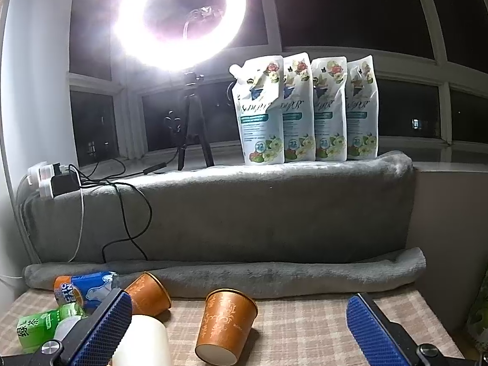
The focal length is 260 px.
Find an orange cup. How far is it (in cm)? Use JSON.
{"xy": [230, 313], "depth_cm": 30.6}
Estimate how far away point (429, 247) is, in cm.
41.3
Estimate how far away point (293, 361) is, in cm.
28.6
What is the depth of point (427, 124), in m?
1.030
